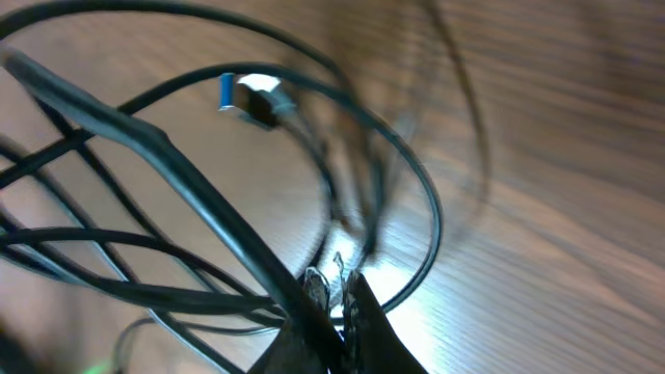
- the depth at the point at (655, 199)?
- From where the picture was taken, the point at (655, 199) is about 148 mm away.
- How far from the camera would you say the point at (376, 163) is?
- Looking through the camera, the point at (376, 163) is about 203 mm away.
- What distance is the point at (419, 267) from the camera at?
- Seen from the camera, the point at (419, 267) lies at a depth of 195 mm.
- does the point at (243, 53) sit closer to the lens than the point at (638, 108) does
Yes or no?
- no
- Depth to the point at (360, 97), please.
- From where the picture was taken, the point at (360, 97) is about 205 mm away.
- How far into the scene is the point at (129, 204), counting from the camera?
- Looking through the camera, the point at (129, 204) is about 310 mm away.
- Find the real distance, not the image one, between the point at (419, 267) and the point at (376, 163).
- The distance from the point at (419, 267) to the point at (376, 163) is 66 mm.
